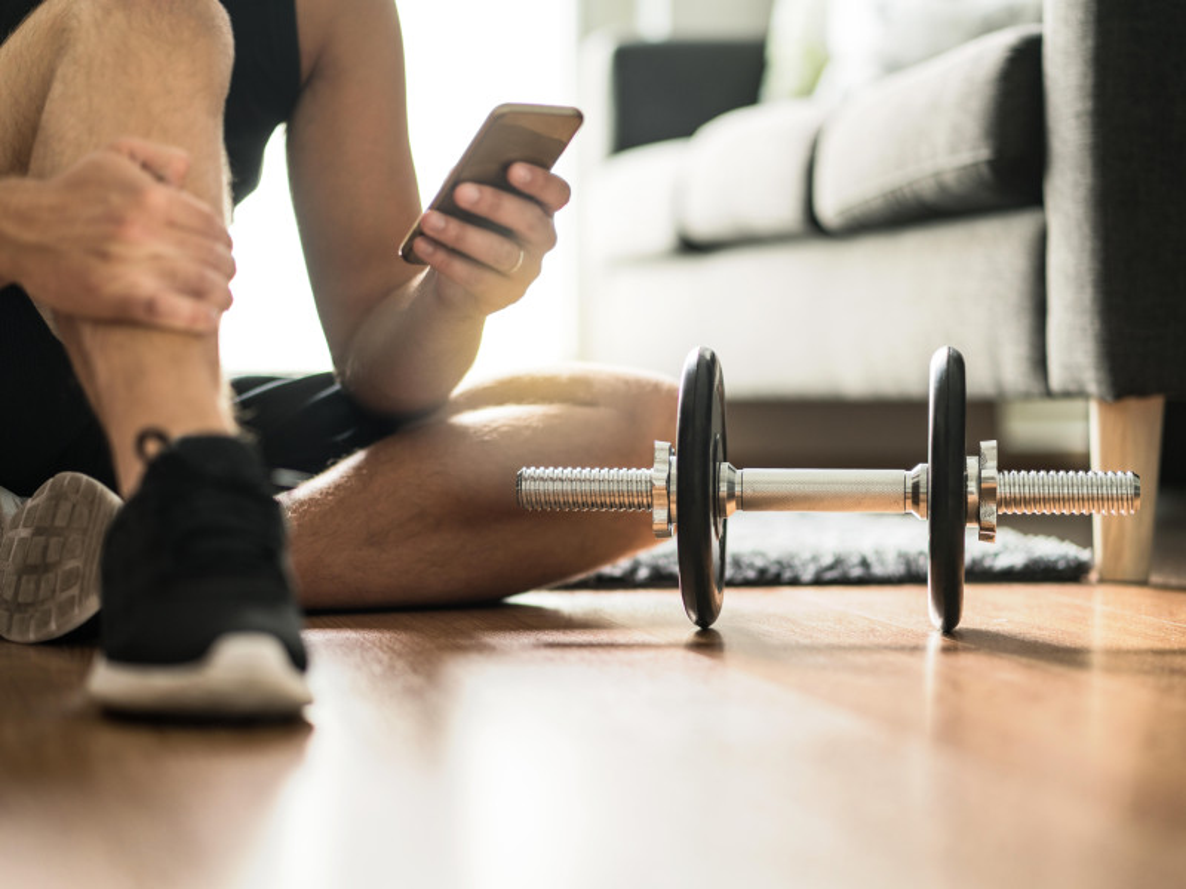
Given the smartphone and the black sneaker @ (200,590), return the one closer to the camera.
the black sneaker

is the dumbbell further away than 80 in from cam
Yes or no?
no

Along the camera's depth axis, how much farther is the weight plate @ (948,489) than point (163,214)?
about 6.2 in

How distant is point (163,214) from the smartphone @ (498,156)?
about 11.6 in

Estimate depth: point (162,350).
about 40.4 in

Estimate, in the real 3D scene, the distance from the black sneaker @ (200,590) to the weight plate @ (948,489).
about 17.9 in

